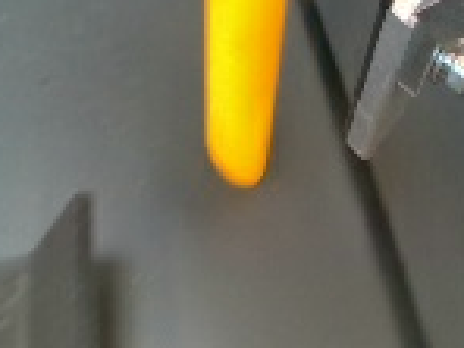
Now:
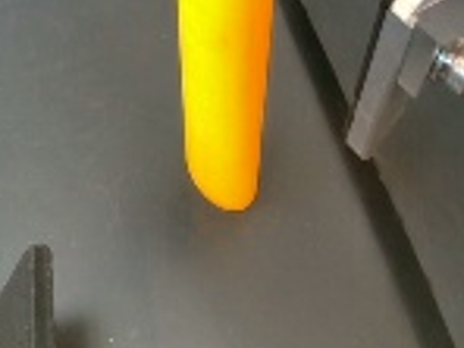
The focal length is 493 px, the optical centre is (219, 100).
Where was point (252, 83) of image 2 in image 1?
[263, 82]
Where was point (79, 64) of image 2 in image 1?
[119, 44]
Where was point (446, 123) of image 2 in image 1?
[430, 133]
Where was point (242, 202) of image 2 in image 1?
[251, 180]
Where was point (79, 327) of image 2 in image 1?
[109, 266]
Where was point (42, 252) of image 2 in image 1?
[83, 200]
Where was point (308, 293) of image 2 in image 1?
[301, 262]
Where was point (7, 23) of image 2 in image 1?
[59, 1]
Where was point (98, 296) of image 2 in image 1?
[126, 242]
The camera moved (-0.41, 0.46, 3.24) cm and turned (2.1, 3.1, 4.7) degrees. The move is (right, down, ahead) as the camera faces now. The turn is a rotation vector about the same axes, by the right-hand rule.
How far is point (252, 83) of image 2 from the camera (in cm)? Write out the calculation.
Same point in image 1: (263, 82)
Lens distortion: small
Without the rotation = (263, 82) rotated by (-2.1, -3.1, -4.7) degrees = (235, 98)
Shift in x = 235 - 252 = -17 px
Pixels from centre = 235 - 219 = 16 px
Depth = (focal length · move right - pixels from centre · move ahead) / shift = (493 · (-0.41) - 16 · 3.24) / (-17) = (-202.13 - 51.84) / (-17) = -253.97 / (-17) = 14.9 cm
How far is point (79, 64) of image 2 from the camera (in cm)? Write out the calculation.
Same point in image 1: (119, 44)
Lens distortion: small, but non-square pixels can throw off triangulation
Depth ≈ 23.2 cm
